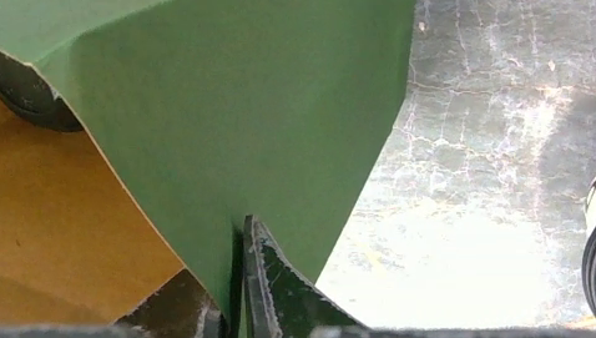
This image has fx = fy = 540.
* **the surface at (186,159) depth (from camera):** 4 inches
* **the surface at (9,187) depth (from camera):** 9 inches
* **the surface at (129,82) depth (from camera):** 3 inches
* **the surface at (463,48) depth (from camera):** 13 inches
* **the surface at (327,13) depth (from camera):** 7 inches
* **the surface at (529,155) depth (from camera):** 13 inches
